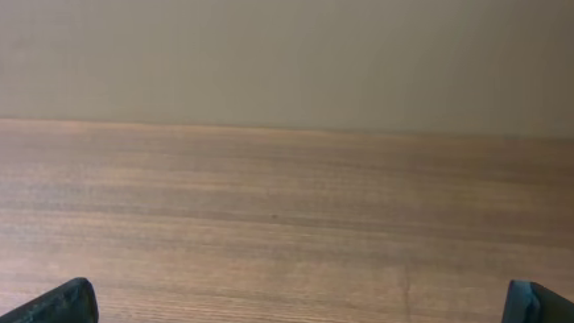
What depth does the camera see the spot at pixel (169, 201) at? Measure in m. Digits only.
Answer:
0.468
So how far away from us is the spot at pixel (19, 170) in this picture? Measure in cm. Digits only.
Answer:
53.2
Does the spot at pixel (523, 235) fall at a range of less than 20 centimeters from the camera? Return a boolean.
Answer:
false
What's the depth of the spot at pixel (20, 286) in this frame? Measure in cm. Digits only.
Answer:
36.0
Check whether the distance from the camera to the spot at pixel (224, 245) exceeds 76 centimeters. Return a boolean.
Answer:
false
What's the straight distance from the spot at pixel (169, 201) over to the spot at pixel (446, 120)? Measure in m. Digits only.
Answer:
0.394
